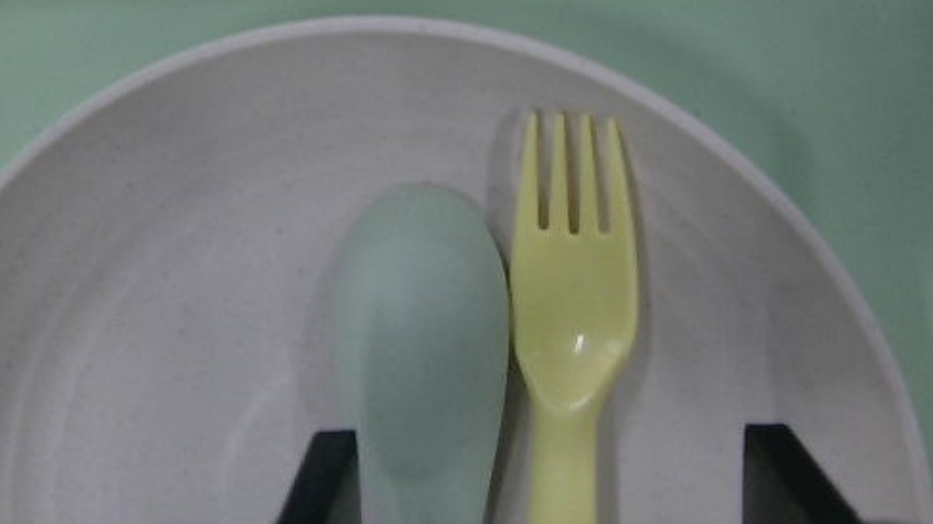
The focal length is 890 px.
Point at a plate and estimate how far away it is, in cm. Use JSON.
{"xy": [106, 389], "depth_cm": 18.6}
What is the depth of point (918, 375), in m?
0.181
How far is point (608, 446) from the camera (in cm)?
18.1
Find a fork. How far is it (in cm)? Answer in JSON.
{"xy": [574, 278], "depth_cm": 17.5}
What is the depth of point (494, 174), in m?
0.181
